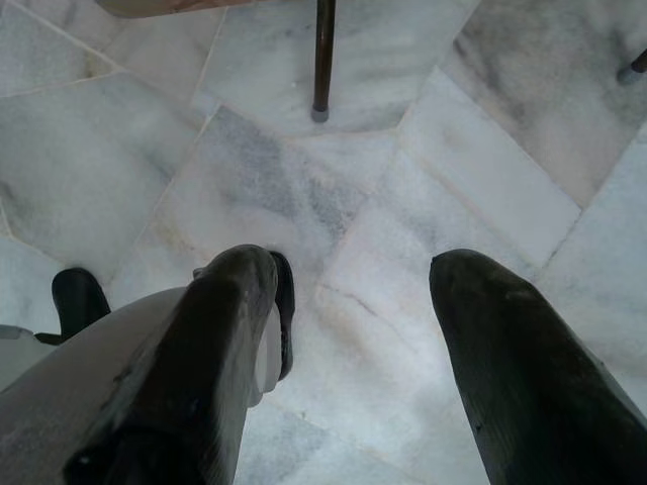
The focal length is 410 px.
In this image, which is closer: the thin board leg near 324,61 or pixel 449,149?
thin board leg near 324,61

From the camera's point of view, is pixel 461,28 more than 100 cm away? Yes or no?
No.

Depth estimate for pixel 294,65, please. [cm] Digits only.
62.5

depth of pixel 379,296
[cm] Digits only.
64.1

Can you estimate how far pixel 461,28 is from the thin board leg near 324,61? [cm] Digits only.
26.4

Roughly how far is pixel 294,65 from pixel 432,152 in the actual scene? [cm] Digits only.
25.2

